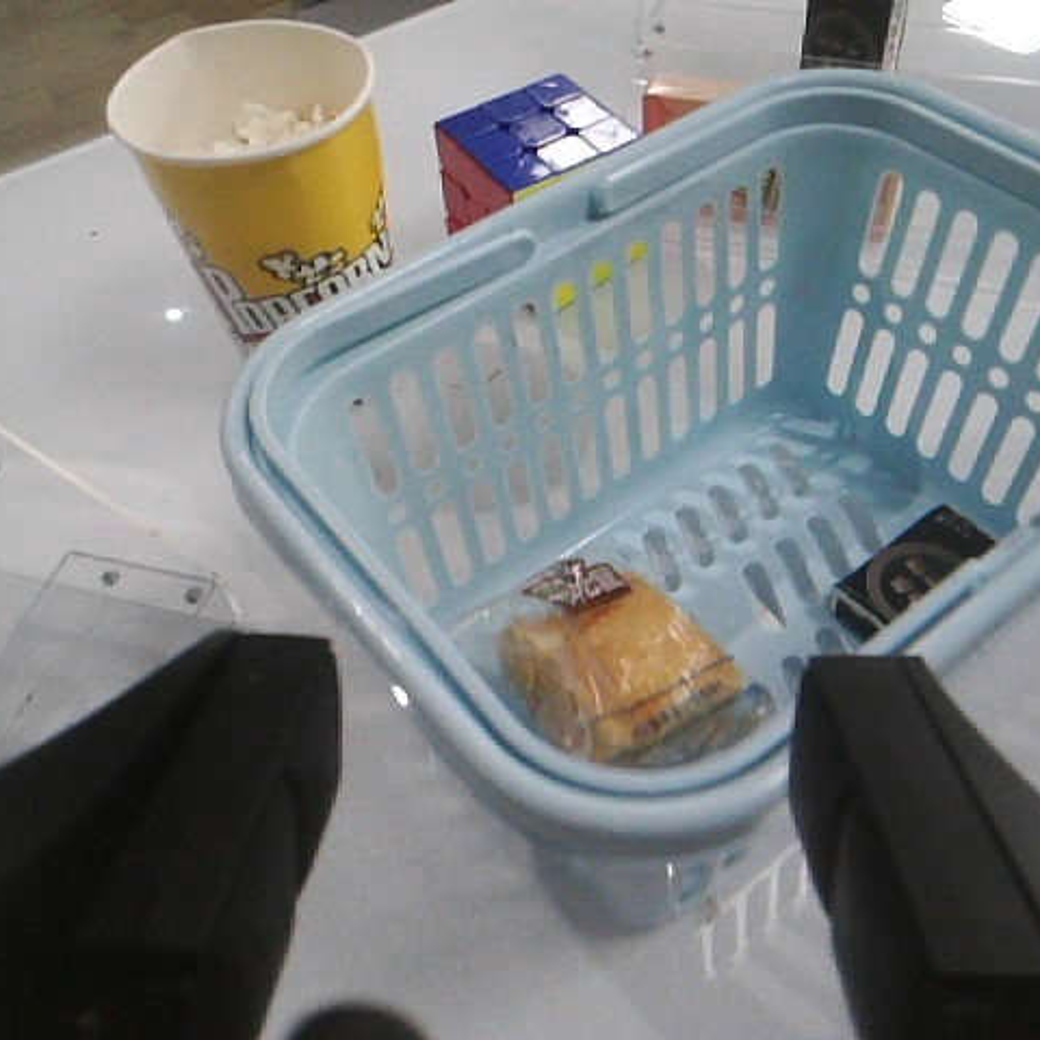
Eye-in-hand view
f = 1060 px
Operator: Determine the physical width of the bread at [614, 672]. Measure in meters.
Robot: 0.074 meters
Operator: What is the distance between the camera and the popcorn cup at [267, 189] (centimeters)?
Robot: 46.7 centimeters
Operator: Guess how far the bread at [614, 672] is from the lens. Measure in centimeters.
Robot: 40.9 centimeters
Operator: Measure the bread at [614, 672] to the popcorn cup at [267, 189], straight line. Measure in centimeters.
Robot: 25.7 centimeters
